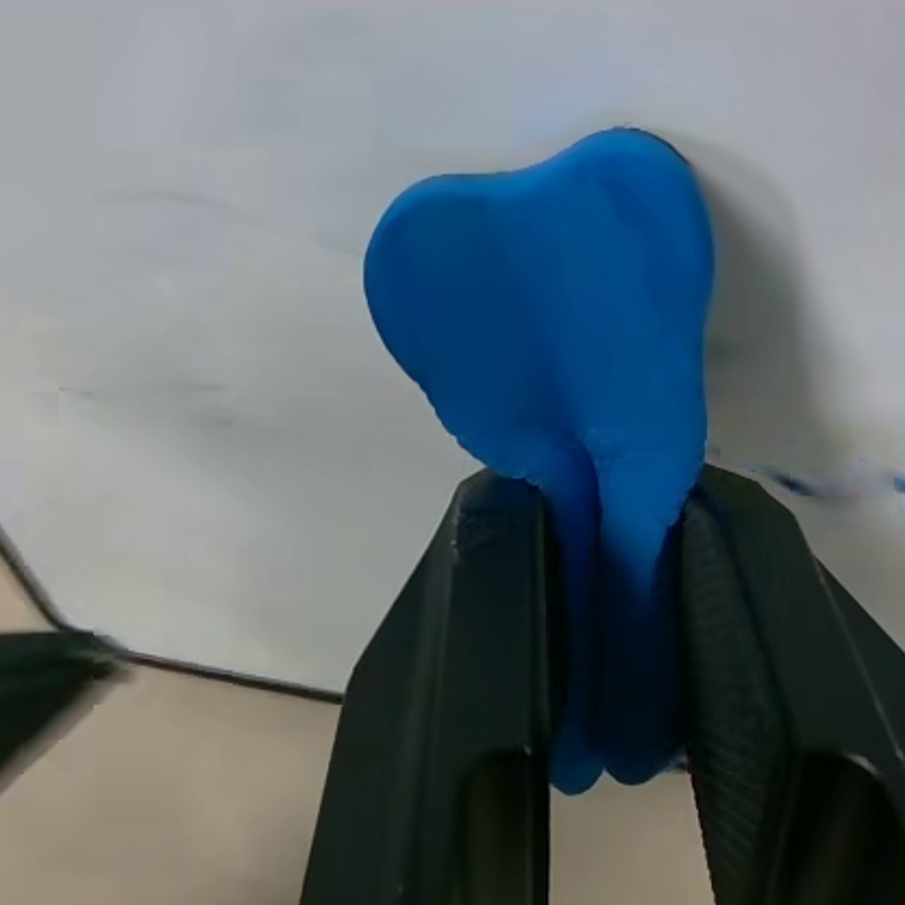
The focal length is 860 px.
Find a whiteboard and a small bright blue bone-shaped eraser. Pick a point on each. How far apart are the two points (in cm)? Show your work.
Whiteboard: at (127, 103), depth ≈ 10.1 cm
Small bright blue bone-shaped eraser: at (538, 294), depth ≈ 8.7 cm
Offset in the image plane ≈ 5.4 cm
Depth offset = 10.1 − 8.7 = 1.4 cm
Total distance = √(offset in the image plane² + depth offset²) = √(5.4² + 1.4²) = 5.6 cm
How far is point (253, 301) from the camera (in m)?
0.115
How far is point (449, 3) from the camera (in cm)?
8.8
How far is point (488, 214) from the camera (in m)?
0.085
